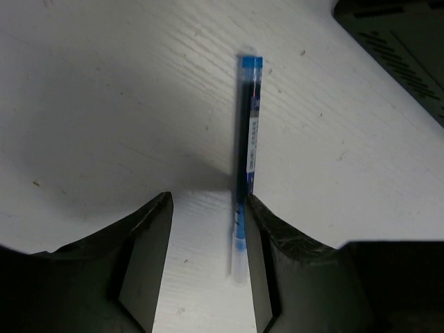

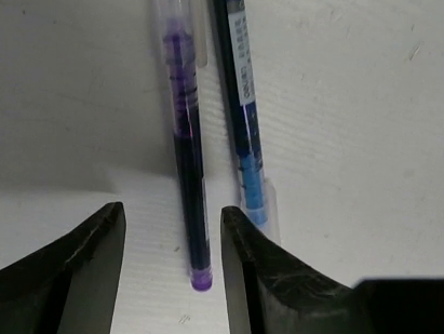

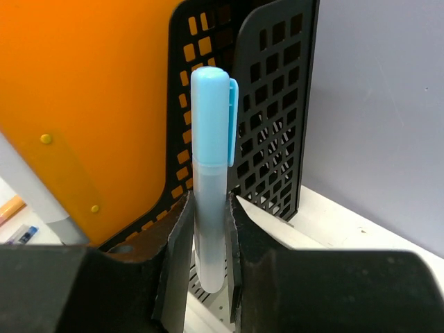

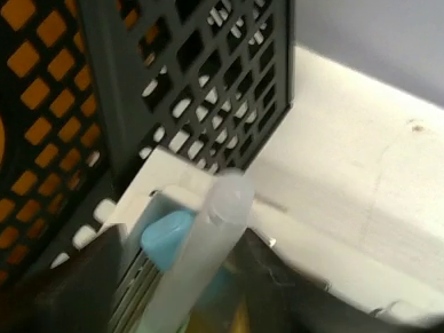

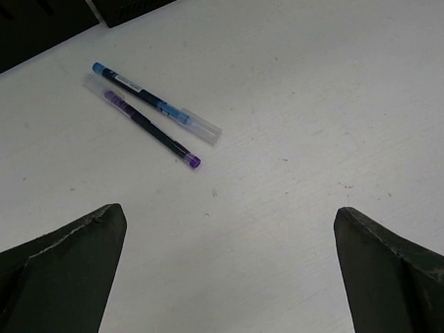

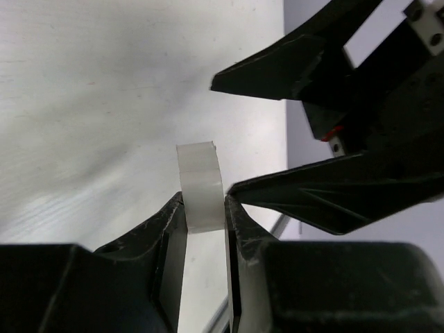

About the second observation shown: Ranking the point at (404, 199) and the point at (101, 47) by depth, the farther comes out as the point at (404, 199).
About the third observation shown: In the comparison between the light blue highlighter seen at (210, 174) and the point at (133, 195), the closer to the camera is the light blue highlighter seen at (210, 174).
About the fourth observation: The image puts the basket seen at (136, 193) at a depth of 17.8 centimeters.
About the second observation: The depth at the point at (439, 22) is 15.3 centimeters.
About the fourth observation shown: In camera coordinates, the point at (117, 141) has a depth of 16.4 centimeters.
